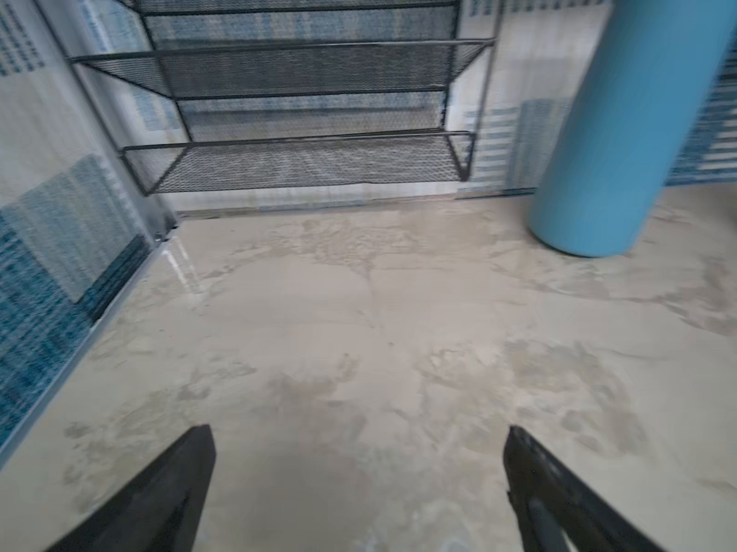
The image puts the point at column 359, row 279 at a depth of 13 inches.
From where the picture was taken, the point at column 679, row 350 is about 10 inches away.
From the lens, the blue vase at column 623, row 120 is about 10 inches away.
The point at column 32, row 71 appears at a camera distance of 11 inches.
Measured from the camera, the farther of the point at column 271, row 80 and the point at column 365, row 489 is the point at column 271, row 80.
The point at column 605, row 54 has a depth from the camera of 10 inches.
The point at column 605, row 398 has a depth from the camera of 9 inches.
